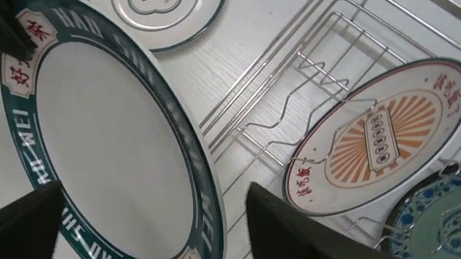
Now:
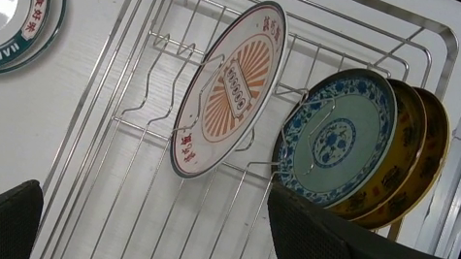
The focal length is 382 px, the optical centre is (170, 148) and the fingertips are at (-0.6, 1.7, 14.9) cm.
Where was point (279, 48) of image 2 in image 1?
[452, 114]
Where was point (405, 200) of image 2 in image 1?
out of view
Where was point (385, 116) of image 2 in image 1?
out of view
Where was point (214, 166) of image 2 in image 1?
[337, 214]
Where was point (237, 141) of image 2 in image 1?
[374, 198]
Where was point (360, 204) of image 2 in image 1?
out of view
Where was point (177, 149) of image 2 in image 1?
[291, 179]
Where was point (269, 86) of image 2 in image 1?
[433, 154]
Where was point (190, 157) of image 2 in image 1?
[305, 192]
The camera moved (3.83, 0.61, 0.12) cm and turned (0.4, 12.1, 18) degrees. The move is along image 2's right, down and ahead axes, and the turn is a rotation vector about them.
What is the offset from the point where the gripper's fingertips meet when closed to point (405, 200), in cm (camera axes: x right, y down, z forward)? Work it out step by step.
Match in image 1: out of view, so can't triangulate
Depth: about 30.7 cm
Right of the camera: about 19.2 cm
Down from the camera: about 4.2 cm
Offset = (right, down, depth) - fingertips = (19.2, 4.2, 30.7) - (-0.6, 1.7, 14.9) = (19.8, 2.5, 15.8) cm
Would the fingertips close on that exact spot? no
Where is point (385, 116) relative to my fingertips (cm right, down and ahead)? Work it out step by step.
Match in image 1: out of view, so can't triangulate
Depth: about 32.9 cm
Right of the camera: about 18.8 cm
Down from the camera: about -2.8 cm
Offset = (right, down, depth) - fingertips = (18.8, -2.8, 32.9) - (-0.6, 1.7, 14.9) = (19.4, -4.5, 18.0) cm
Would the fingertips close on that exact spot? no
